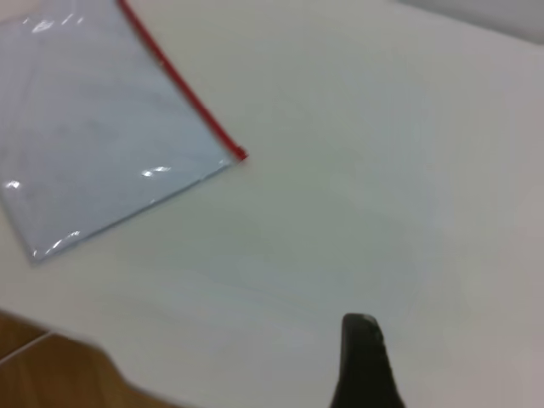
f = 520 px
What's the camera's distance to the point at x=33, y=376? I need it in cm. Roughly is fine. I'd estimate 118 cm.
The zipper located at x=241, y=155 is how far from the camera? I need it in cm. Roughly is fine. The depth is 57 cm.
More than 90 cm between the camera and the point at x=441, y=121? No
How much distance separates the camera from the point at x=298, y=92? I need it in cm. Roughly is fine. It's roughly 63 cm from the lens.
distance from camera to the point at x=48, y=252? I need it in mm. Estimated at 489 mm.
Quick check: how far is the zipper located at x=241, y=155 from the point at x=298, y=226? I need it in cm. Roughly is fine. Roughly 10 cm in a straight line.
